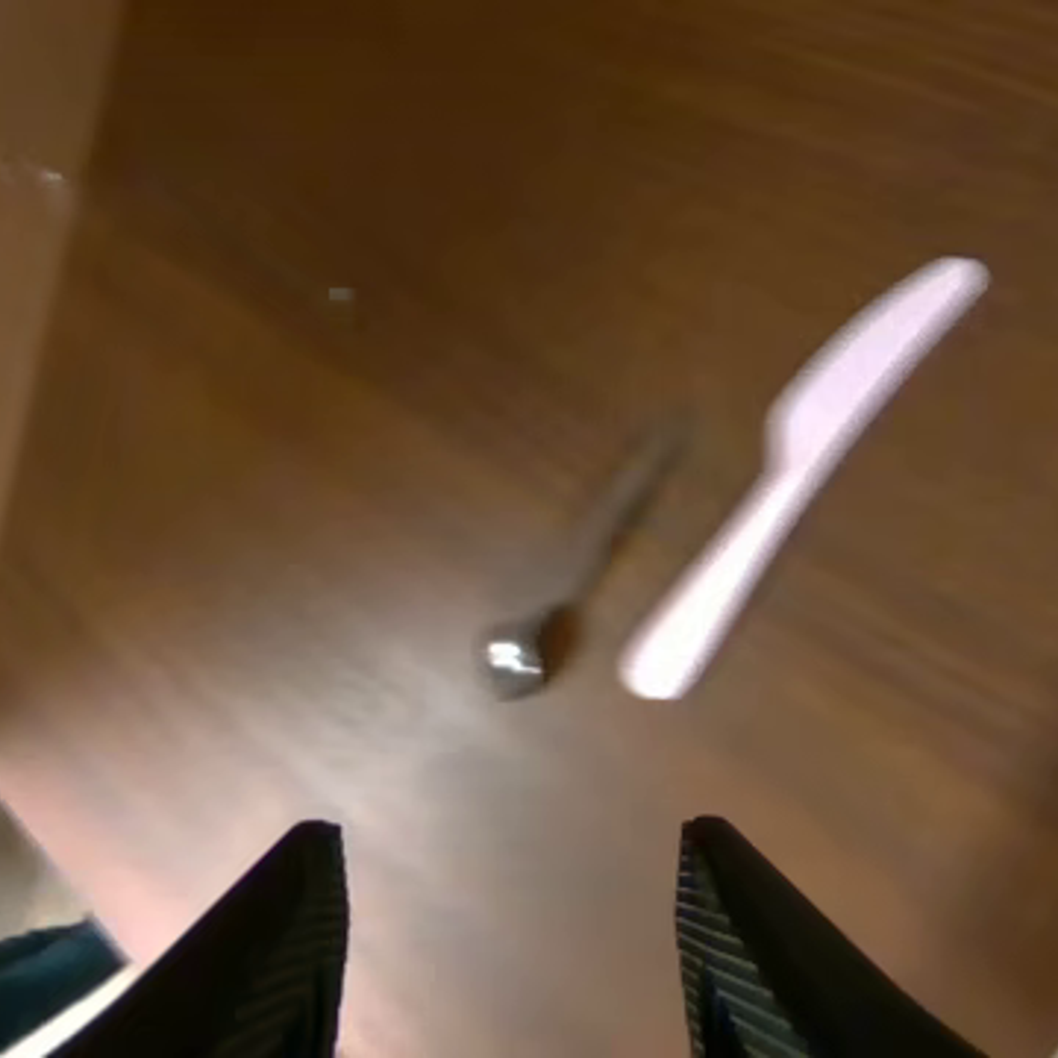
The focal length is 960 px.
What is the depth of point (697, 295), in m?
0.33
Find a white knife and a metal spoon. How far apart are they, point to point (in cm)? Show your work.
White knife: pixel (827, 407), depth ≈ 30.3 cm
Metal spoon: pixel (527, 645), depth ≈ 37.2 cm
Difference in the image plane ≈ 12.6 cm
Depth difference = 37.2 − 30.3 = 6.9 cm
Distance = √(difference in the image plane² + depth difference²) = √(12.6² + 6.9²) = 14.4 cm
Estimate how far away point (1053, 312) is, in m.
0.27
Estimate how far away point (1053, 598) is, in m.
0.27
